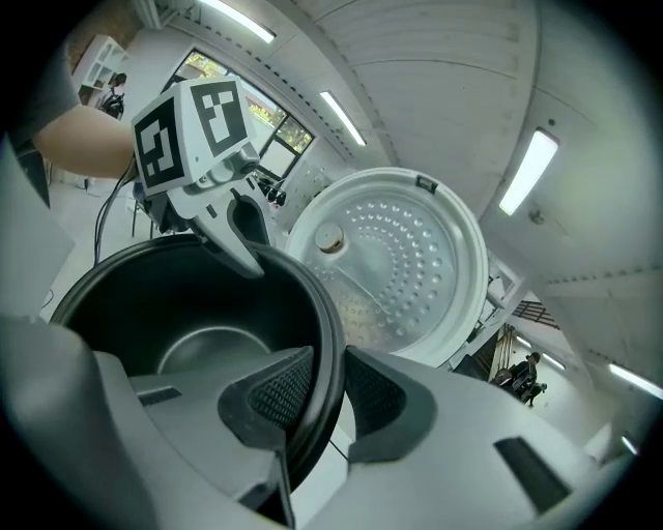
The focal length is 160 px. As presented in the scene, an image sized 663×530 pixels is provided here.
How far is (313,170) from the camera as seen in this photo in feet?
11.474

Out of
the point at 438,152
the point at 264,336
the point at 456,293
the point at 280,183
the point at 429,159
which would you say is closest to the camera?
the point at 456,293

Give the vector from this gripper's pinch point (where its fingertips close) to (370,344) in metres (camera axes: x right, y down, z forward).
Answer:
(0.052, 0.034, 0.064)

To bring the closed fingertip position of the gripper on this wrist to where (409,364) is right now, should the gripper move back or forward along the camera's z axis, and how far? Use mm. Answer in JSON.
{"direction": "back", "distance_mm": 37}

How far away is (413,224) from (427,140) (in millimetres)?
2636

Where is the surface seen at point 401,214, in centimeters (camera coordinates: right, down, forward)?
(8.5, -6.8, 17.5)

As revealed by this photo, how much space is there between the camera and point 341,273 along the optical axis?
0.212m

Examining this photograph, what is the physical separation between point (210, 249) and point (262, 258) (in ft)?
0.172

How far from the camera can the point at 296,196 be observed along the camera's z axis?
3.675 m

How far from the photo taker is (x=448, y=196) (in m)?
0.136

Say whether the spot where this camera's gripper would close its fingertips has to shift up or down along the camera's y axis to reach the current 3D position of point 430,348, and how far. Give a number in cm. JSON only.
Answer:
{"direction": "down", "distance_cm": 2.5}

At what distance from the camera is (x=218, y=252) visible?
130 mm

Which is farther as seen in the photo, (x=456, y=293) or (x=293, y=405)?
(x=456, y=293)

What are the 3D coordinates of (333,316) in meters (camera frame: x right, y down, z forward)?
(0.001, 0.035, 0.117)

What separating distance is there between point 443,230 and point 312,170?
13.754 ft

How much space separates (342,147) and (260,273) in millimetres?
4833

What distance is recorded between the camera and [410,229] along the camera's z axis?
0.167m

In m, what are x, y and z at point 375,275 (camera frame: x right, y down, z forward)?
(0.053, 0.007, 0.185)

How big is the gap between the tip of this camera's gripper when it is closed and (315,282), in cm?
5.2

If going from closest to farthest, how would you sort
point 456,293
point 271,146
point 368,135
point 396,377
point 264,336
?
point 396,377 → point 456,293 → point 264,336 → point 368,135 → point 271,146

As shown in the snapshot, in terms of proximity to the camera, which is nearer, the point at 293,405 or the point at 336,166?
the point at 293,405

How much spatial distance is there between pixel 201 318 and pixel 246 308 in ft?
0.225

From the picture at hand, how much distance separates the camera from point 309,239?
0.247 m

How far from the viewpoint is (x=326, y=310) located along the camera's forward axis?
0.393ft

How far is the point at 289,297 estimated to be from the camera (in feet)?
0.471

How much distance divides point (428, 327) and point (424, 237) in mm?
97

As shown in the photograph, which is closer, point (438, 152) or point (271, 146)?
point (438, 152)
